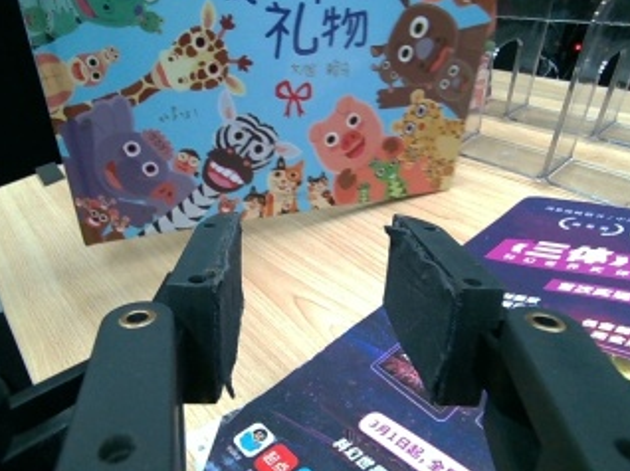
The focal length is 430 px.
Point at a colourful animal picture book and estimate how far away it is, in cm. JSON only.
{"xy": [262, 107], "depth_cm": 26.4}
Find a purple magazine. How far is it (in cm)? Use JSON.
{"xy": [601, 262], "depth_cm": 20.5}
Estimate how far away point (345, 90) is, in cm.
27.5
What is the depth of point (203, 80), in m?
0.247
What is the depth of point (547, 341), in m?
0.066
